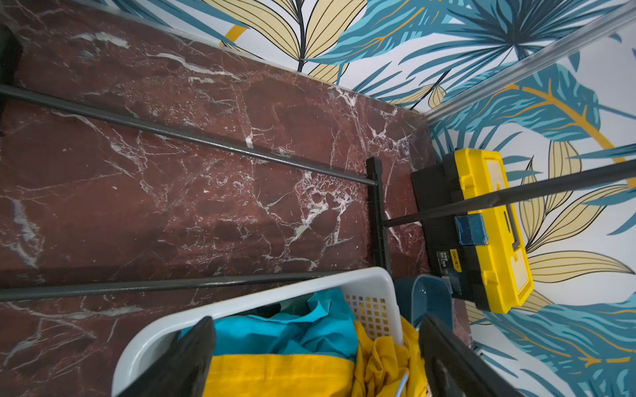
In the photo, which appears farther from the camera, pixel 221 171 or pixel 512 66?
pixel 512 66

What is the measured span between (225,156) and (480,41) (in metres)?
0.603

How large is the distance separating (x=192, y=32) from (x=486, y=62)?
0.684 m

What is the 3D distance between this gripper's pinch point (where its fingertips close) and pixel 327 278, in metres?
0.209

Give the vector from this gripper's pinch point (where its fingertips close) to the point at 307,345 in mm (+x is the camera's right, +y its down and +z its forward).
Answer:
(-13, 127, 190)

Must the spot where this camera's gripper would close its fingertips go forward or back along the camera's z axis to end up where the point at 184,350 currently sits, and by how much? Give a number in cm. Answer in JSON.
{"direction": "back", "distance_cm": 2.1}

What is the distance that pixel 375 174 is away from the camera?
52.6 centimetres

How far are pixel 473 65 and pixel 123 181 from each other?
30.74 inches

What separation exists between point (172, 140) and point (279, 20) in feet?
0.848

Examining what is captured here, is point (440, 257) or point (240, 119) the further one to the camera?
point (440, 257)

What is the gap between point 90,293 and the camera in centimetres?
23.5

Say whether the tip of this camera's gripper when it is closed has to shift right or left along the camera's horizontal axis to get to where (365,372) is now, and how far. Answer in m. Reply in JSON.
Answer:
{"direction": "right", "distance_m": 0.065}

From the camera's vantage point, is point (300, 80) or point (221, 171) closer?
point (221, 171)

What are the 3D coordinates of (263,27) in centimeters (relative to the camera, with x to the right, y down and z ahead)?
(-9.3, -27.8, 38.7)

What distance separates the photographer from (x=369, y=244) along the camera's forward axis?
1.652 feet

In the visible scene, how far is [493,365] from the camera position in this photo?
67.6 centimetres

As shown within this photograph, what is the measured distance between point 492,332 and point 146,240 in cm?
90.9

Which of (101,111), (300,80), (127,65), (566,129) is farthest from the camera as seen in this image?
(566,129)

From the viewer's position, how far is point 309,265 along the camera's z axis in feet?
1.332

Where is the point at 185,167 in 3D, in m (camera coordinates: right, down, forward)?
(-0.189, -0.040, 0.319)

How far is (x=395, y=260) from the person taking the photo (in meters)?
0.546

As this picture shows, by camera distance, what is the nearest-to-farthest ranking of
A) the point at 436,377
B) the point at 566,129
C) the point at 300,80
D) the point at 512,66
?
the point at 436,377
the point at 300,80
the point at 566,129
the point at 512,66

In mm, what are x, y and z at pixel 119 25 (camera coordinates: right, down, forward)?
(-272, -221, 305)

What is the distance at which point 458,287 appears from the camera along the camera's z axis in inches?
22.12

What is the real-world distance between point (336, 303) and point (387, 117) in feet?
1.623

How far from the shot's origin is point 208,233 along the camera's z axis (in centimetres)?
32.0

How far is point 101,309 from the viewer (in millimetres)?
246
